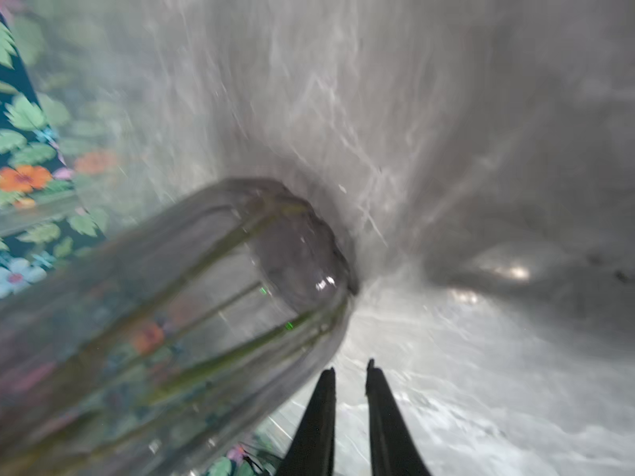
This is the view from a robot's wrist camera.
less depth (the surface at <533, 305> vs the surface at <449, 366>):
The surface at <533, 305>
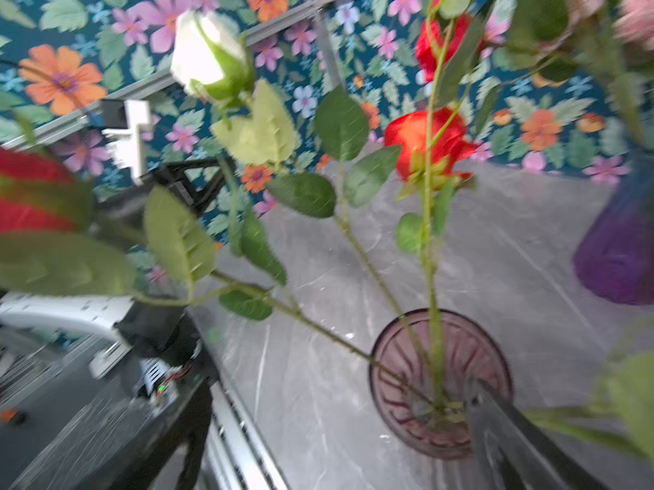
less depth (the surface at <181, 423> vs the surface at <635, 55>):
The surface at <181, 423>
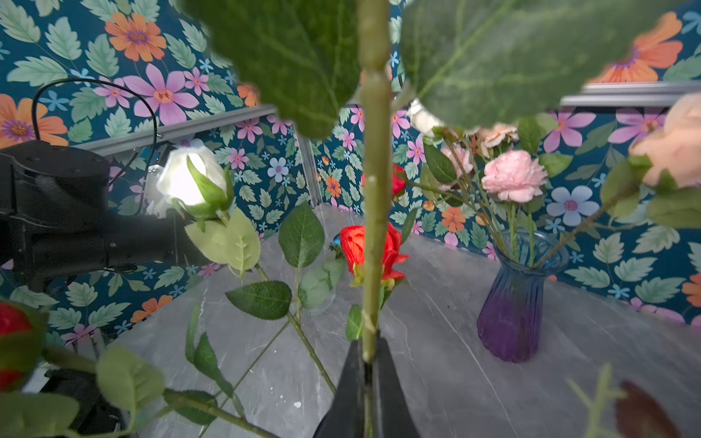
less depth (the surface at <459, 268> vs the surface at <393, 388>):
The surface at <393, 388>
